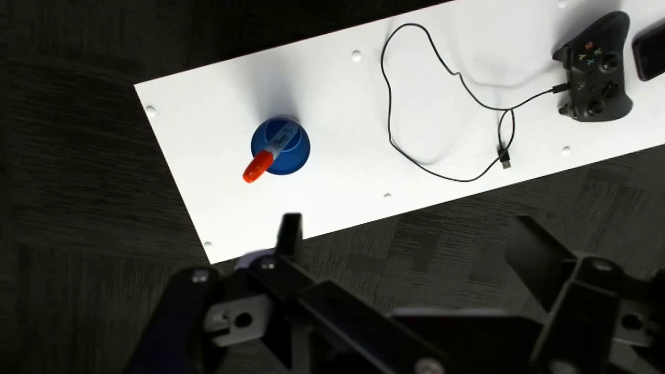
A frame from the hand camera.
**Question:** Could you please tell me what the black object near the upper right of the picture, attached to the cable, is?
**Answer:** It is a black game controller.

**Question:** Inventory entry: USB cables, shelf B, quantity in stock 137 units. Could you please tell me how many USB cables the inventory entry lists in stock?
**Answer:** The inventory entry lists 137 units in stock.

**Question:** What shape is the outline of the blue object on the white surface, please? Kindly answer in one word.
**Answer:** Round

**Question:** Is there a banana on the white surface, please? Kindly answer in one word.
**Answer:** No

**Question:** Under 1000 millimetres from the camera, the table @ <338, 125>?
**Answer:** Yes

